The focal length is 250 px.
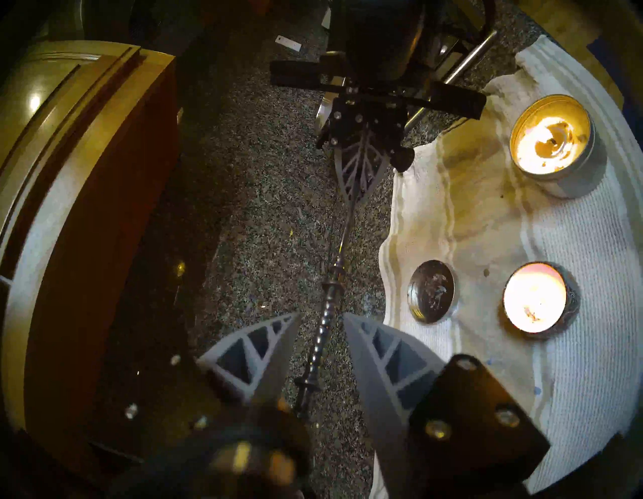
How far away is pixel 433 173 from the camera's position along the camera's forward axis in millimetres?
365

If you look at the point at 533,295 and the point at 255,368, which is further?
the point at 533,295

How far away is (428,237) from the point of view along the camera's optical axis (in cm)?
34.5

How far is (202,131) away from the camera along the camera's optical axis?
0.649 meters

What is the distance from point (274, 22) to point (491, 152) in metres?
1.262

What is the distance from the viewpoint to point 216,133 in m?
0.665

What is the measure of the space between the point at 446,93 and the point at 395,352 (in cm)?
16.1

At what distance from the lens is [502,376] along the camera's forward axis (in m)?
0.199

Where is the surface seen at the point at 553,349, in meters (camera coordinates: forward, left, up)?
(0.163, -0.192, -0.081)

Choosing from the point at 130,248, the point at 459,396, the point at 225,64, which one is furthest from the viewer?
the point at 225,64

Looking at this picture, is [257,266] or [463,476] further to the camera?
[257,266]

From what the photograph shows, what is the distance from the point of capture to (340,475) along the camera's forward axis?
1.220ft

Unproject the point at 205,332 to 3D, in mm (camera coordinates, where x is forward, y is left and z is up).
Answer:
(501, 245, -174)

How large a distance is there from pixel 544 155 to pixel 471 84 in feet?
0.767

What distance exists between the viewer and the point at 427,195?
37.0 centimetres

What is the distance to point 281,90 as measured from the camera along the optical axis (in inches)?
32.70

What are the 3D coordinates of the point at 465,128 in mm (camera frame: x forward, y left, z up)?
(323, -209, 175)

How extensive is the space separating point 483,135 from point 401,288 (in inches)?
9.50

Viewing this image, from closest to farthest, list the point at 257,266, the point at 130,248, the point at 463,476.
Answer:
the point at 463,476
the point at 130,248
the point at 257,266

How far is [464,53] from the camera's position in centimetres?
34.1

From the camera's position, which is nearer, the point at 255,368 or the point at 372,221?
the point at 255,368

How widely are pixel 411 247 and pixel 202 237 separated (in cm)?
46.1

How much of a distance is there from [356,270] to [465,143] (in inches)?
12.31
